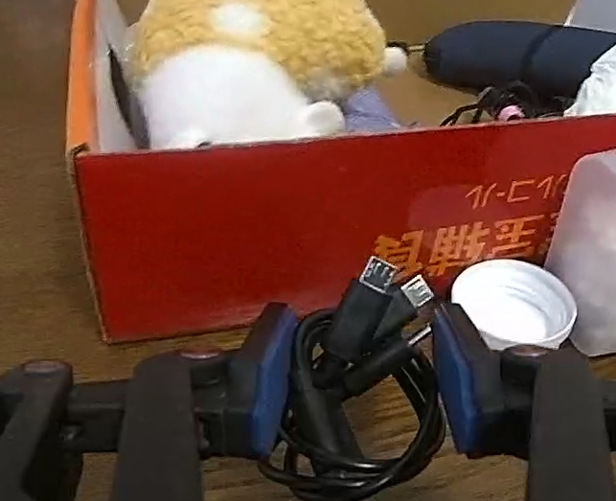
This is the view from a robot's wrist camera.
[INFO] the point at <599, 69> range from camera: 12.2 inches
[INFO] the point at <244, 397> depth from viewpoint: 4.2 inches
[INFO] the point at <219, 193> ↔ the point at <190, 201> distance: 0.3 inches
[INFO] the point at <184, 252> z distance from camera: 8.3 inches
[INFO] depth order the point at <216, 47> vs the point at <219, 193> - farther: the point at <216, 47>
